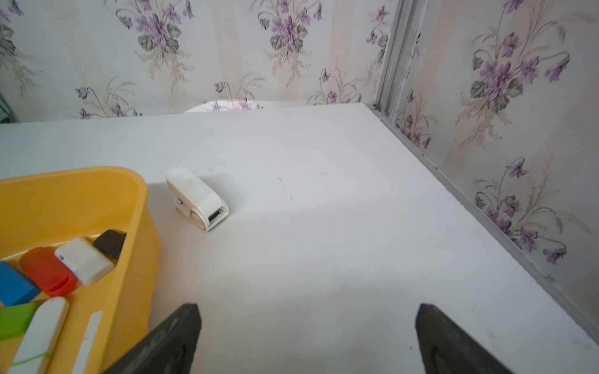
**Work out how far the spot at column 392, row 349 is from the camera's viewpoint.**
Its depth is about 15.8 centimetres.

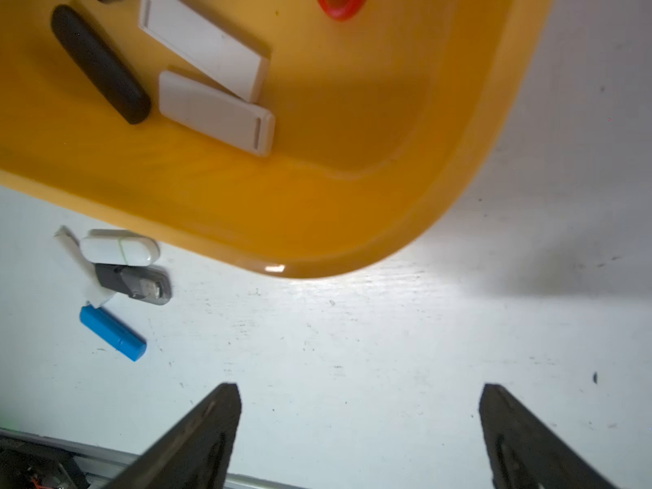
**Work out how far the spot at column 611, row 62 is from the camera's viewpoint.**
Its depth is about 8.2 centimetres.

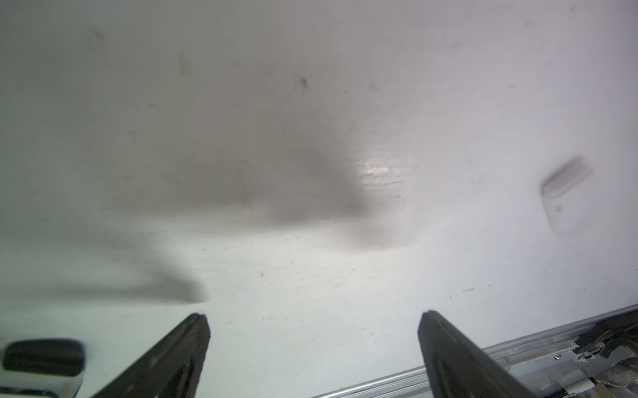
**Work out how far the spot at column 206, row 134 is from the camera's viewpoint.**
Its depth is about 6.6 centimetres.

